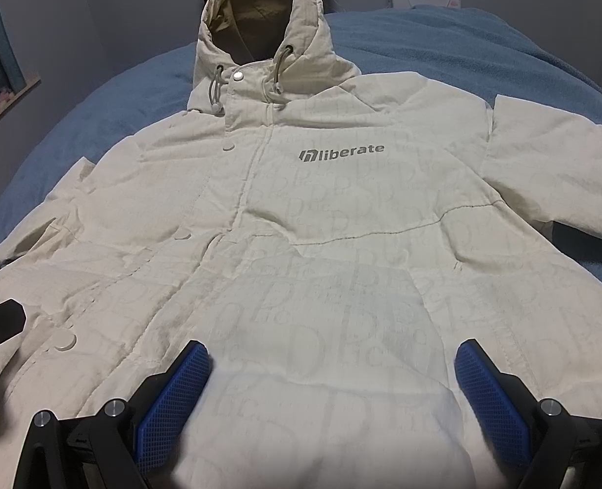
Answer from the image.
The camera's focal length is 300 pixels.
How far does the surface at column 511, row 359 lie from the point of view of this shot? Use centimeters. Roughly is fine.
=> 10 centimeters
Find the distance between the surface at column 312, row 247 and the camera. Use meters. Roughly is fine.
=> 0.22 meters
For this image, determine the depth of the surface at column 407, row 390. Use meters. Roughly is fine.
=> 0.09 meters
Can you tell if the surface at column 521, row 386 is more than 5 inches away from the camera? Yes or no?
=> no
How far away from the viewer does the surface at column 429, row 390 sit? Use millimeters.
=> 90 millimeters
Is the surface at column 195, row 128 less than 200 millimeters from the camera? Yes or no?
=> no
